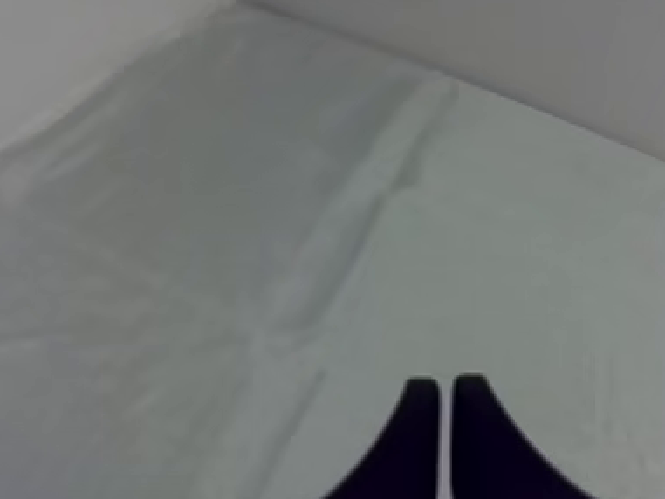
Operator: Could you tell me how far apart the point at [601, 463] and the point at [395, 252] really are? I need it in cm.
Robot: About 18.8 cm.
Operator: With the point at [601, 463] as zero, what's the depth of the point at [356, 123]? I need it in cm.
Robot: That's about 21.2 cm.
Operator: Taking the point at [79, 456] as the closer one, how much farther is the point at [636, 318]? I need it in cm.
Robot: About 14.0 cm further away.
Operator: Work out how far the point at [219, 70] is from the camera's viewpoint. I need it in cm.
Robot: 58.4 cm, roughly.
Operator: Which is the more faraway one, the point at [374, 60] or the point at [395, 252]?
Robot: The point at [374, 60] is more distant.
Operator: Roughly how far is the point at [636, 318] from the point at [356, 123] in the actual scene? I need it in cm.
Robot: I get 27.0 cm.
